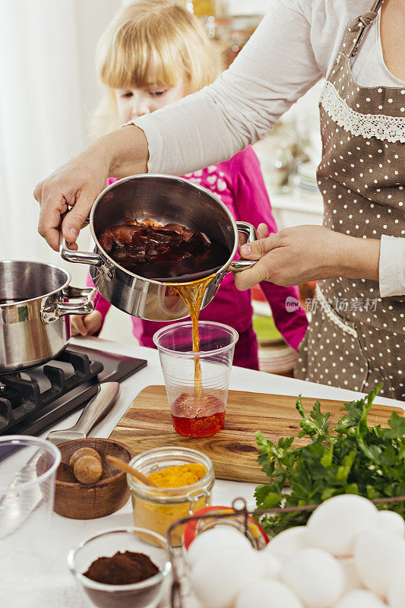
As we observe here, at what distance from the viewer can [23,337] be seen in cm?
104

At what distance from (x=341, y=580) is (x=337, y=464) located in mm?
205

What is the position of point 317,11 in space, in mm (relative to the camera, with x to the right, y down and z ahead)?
(232, -589, 1273)

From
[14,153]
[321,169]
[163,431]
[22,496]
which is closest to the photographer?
[22,496]

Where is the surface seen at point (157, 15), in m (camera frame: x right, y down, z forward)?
(-0.13, -0.84, 1.85)

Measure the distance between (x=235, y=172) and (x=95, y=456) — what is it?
45.6 inches

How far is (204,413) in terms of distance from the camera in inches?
41.4

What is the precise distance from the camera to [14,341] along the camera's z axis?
1036mm

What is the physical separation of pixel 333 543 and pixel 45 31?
98.3 inches

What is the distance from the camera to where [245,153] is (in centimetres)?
187

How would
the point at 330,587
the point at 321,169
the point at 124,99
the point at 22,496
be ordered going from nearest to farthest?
1. the point at 330,587
2. the point at 22,496
3. the point at 321,169
4. the point at 124,99

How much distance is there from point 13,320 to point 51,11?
2.00 meters

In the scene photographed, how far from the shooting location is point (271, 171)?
2887 millimetres

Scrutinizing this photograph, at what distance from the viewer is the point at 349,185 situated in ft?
4.18

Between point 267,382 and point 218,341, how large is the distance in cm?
20

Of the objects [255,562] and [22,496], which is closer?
[255,562]

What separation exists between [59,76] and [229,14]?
0.92 meters

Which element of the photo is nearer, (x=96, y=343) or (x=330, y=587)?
(x=330, y=587)

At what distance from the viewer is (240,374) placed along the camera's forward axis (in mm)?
1328

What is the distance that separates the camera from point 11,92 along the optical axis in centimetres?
250

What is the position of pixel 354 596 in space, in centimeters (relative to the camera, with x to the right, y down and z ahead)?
(13, 25, 55)

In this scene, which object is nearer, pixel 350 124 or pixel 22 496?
pixel 22 496

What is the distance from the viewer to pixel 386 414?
109 cm
